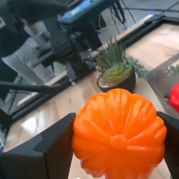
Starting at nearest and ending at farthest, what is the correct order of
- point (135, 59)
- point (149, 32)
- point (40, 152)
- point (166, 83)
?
point (40, 152) → point (166, 83) → point (135, 59) → point (149, 32)

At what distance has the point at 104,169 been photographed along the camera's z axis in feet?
0.28

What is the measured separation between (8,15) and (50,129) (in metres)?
0.28

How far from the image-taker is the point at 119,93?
93 millimetres

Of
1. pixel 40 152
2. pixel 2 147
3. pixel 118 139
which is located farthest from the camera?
pixel 2 147

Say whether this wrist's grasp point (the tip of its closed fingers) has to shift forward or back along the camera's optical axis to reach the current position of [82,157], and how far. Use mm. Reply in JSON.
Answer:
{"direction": "back", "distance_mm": 22}

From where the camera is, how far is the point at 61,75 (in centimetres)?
75.5

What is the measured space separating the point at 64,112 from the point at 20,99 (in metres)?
0.37

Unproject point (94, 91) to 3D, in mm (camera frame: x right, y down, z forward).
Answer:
(16, 7, 510)

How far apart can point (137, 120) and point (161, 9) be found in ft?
12.17

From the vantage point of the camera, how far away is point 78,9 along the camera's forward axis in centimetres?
103.0

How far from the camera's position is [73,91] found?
1.917 ft

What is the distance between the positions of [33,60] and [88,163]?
99.0 cm

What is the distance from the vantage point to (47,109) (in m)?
0.60

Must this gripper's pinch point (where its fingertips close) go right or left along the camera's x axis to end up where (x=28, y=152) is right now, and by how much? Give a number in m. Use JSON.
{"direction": "left", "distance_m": 0.039}

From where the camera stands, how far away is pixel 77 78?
610mm

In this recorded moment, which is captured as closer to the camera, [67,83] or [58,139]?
[58,139]

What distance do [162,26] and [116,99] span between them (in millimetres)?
613

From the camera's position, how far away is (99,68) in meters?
0.43

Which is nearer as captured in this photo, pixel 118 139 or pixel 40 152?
pixel 40 152

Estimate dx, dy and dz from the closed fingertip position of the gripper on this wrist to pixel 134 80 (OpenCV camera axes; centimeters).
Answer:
(9.4, -4.1, 28.5)

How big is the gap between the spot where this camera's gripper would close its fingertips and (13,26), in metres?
0.27

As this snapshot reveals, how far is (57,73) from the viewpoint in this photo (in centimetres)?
81.8

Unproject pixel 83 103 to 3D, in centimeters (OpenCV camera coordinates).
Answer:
(-1.6, 4.3, 49.5)

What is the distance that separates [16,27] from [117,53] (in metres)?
0.23

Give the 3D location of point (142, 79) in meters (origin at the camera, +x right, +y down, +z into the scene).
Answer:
(0.143, -0.027, 0.423)

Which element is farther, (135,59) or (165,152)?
(135,59)
